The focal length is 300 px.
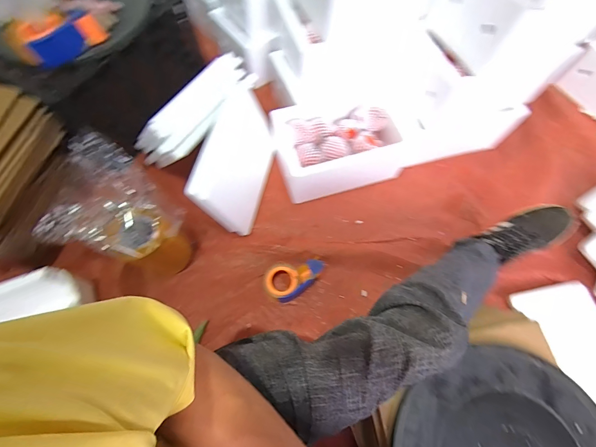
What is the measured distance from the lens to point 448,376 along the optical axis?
1.719 ft

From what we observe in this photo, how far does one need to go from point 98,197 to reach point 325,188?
0.573m

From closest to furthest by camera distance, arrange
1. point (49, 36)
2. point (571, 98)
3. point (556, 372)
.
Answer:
point (556, 372), point (49, 36), point (571, 98)

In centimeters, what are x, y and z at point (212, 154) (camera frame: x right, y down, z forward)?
(-21.0, -16.9, 73.5)

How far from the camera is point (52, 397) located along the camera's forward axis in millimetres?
151

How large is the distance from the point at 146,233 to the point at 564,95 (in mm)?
1434

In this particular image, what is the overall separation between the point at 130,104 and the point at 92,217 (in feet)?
1.256

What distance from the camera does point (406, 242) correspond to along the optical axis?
839 mm

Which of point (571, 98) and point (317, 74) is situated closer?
point (317, 74)

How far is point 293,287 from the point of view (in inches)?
29.41

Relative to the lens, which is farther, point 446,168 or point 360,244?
point 446,168

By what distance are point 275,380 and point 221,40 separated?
1.088 m

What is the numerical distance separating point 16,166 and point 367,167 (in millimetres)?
883

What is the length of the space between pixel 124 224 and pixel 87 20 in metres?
0.483

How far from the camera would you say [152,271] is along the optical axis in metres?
0.793

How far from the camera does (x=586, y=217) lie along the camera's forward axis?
852 millimetres

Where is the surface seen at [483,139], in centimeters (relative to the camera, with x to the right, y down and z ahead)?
(57.7, -26.2, 93.1)

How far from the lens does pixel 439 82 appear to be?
727mm

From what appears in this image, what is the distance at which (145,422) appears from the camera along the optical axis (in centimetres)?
19.0

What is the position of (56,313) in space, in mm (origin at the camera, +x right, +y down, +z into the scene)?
(-169, 63, 208)

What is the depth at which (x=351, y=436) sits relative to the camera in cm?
61.1

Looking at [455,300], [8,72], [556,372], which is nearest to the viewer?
[455,300]
